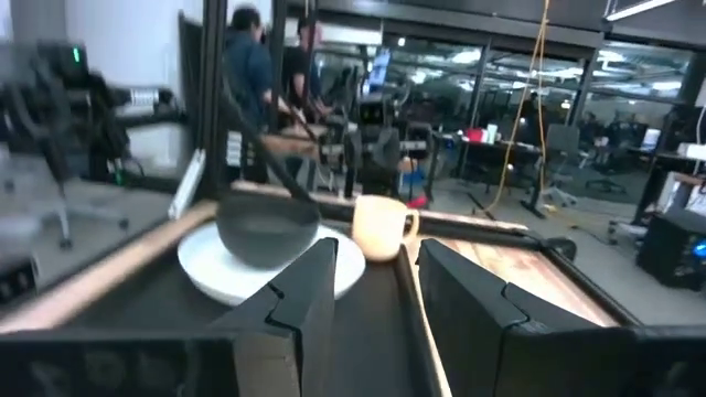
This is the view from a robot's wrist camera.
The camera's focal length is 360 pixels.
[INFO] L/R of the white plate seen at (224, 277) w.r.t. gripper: left
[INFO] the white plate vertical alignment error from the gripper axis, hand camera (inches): 8.1 down
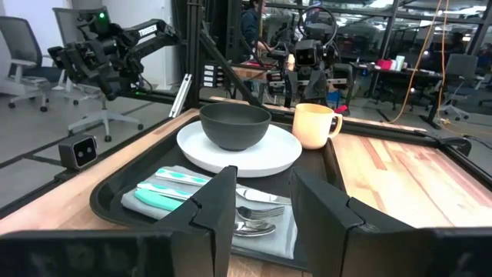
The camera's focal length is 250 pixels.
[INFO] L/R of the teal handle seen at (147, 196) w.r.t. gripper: left
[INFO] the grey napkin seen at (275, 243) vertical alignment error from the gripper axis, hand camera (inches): 6.6 down
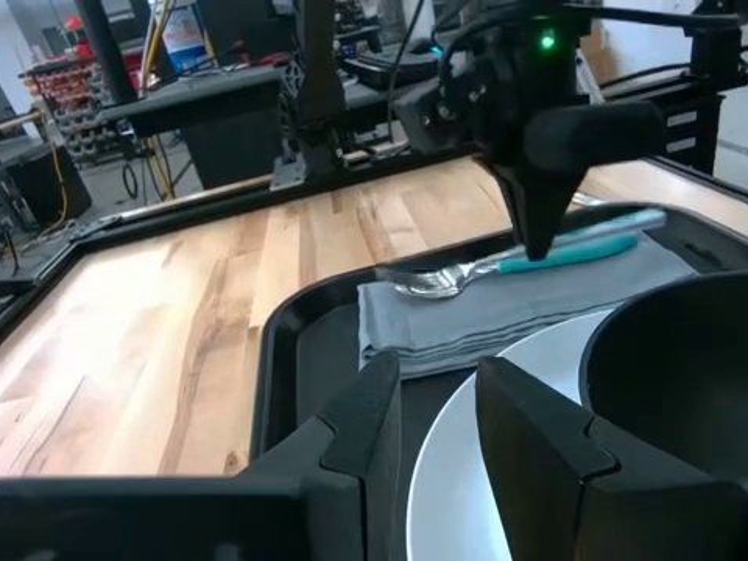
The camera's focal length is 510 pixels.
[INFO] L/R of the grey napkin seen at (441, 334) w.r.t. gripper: right
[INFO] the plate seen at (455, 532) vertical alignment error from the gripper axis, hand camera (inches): 4.6 down
